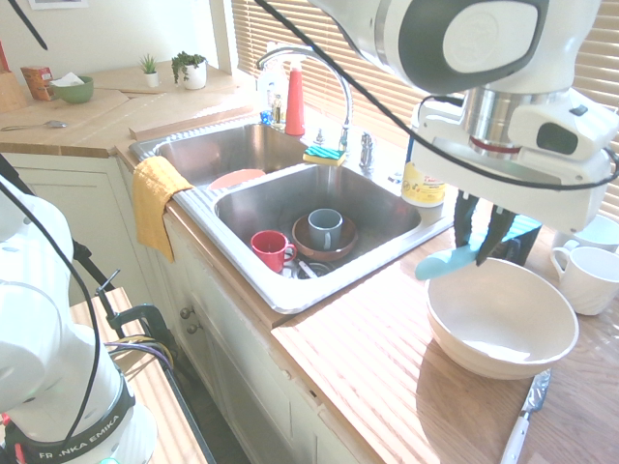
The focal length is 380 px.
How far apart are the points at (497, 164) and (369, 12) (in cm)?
19.4
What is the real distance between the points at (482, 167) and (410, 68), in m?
0.168
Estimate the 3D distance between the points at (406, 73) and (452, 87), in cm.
3.6
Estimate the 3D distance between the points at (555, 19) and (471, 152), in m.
0.143
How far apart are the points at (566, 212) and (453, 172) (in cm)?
11.9
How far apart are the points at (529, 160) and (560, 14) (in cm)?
12.5
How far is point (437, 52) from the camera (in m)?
0.262
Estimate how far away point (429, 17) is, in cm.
25.2
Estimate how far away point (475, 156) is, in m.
0.397
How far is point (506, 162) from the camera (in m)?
0.376
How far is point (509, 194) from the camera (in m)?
0.386
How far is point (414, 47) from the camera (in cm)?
26.6
